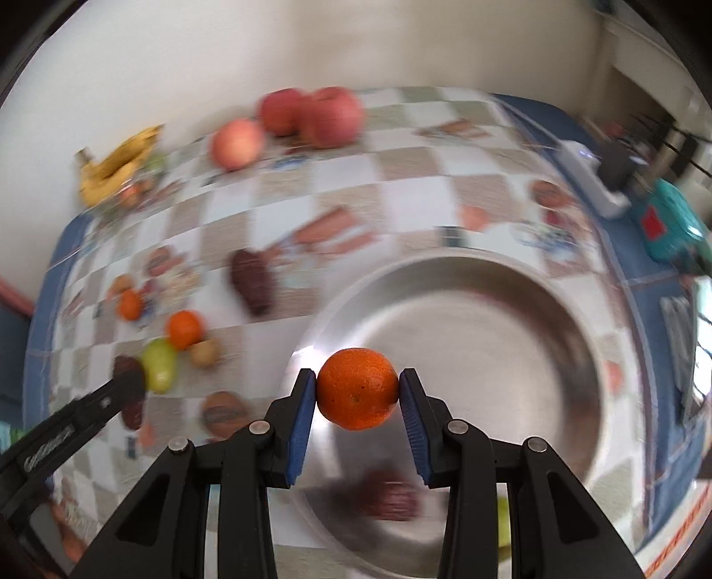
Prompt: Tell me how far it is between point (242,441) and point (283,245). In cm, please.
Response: 20.2 centimeters

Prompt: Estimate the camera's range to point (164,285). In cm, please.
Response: 25.4 centimeters

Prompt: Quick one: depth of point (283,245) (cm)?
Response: 24.3 centimeters

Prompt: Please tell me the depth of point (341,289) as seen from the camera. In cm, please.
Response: 22.2 centimeters

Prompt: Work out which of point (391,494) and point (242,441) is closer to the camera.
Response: point (242,441)

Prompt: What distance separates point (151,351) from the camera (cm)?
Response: 18.6 centimeters

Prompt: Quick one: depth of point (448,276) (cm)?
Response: 19.4 centimeters

